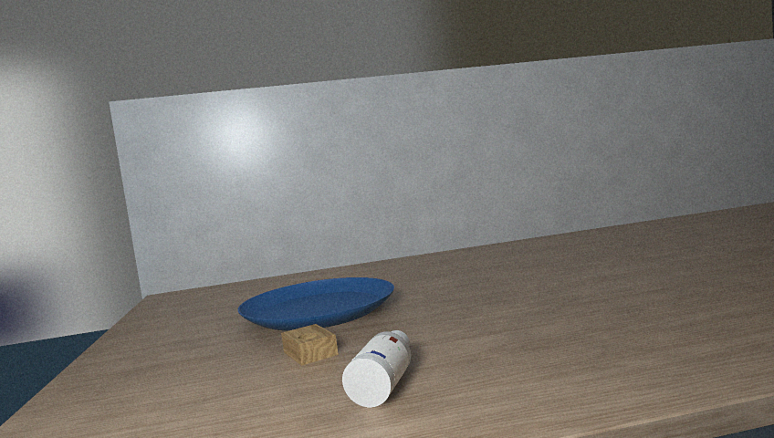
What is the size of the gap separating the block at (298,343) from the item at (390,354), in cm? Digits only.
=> 8
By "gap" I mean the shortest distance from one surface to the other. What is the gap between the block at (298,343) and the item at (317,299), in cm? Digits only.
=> 3
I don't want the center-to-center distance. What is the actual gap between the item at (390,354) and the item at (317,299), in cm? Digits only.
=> 17
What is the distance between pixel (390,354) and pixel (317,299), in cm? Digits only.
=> 45
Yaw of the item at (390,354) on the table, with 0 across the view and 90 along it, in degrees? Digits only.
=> 73
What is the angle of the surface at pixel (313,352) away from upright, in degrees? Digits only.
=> 0
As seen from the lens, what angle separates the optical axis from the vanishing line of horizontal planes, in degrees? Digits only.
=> 6
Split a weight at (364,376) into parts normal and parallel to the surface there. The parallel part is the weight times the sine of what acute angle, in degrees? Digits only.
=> 90
